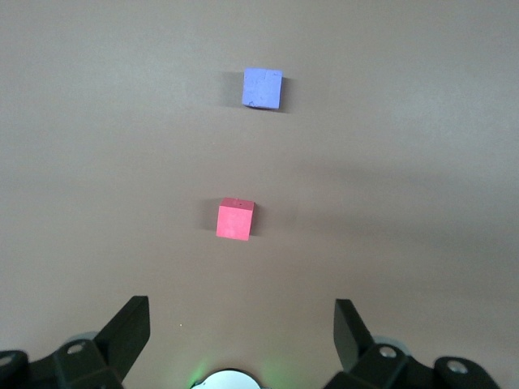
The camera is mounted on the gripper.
Can you see if the red-pink cube located at 235,212 is left of the fingertips? (yes/no)
yes

For the fingers to point straight at the purple-blue cube located at 262,83, how much horizontal and vertical travel is needed?
right 0.010 metres, up 0.218 metres

How far forward along the gripper's pointing direction does the red-pink cube located at 235,212 sit relative to the gripper's fingertips?
0.403 metres

how far forward must the claw go to be level with the purple-blue cube located at 262,83
0.367 metres

